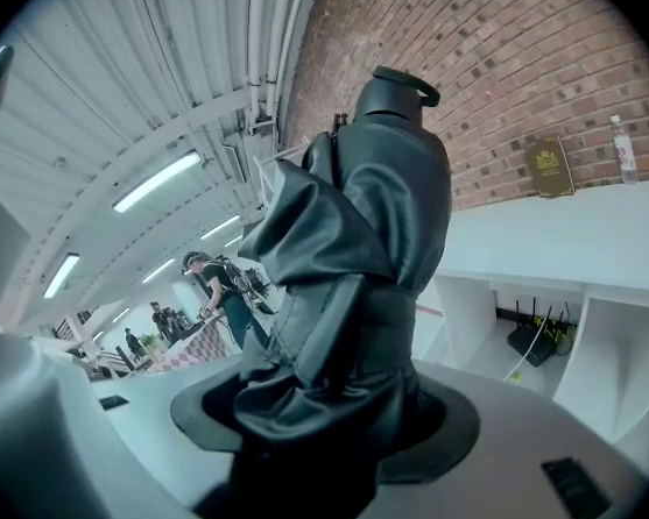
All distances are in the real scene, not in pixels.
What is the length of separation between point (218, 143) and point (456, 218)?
2.894 m

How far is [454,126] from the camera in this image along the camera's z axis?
2.111ft

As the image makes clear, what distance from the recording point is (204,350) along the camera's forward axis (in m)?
1.347

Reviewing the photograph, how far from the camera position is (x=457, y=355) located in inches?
28.66

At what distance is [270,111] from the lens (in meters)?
1.597

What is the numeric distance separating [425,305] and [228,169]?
11.457ft

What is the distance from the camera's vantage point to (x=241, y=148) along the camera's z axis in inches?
82.46

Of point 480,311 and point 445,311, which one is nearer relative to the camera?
point 445,311

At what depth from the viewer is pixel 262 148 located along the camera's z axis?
7.501 ft

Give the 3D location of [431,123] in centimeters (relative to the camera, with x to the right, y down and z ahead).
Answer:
(58.4, -74.1, 73.9)

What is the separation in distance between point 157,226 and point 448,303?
171.74 inches

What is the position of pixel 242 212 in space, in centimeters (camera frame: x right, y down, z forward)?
(-191.7, -112.7, 384.4)

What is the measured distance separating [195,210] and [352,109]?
3519 mm

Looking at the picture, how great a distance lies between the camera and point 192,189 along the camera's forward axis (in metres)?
2.554

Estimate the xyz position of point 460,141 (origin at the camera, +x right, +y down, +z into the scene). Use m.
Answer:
(0.690, -0.602, 0.667)

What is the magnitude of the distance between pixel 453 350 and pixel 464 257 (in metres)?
0.552

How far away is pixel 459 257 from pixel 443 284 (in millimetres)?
179

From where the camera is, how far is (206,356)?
132.7 cm

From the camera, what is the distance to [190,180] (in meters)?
2.334
